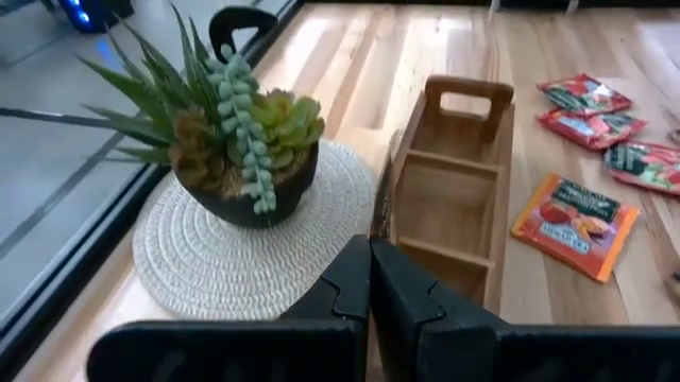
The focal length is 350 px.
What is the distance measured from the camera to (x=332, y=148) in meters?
0.321

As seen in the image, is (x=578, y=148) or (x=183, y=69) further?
(x=578, y=148)

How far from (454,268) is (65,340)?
25.2 cm

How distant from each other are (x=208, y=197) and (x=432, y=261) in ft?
0.466

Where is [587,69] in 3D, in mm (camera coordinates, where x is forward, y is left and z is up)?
(394, -283, 145)

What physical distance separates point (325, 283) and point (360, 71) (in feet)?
1.298

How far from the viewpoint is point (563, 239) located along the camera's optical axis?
24.2 centimetres

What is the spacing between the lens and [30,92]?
6.907 ft

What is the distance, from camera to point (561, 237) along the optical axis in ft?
0.798

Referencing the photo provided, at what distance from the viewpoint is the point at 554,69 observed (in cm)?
39.9

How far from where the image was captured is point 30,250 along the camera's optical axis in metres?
1.309

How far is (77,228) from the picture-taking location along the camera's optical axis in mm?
1370

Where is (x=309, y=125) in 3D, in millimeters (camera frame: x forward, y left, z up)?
(232, 22, 46)

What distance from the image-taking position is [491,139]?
295 mm

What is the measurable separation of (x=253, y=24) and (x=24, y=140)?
6.635 feet

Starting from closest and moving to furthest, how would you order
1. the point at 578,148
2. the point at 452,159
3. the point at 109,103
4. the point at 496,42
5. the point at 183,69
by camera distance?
the point at 183,69
the point at 452,159
the point at 578,148
the point at 496,42
the point at 109,103

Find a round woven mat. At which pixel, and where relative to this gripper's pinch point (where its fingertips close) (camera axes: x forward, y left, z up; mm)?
(230,264), offset (134, 90, -31)

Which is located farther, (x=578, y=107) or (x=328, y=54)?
(x=328, y=54)
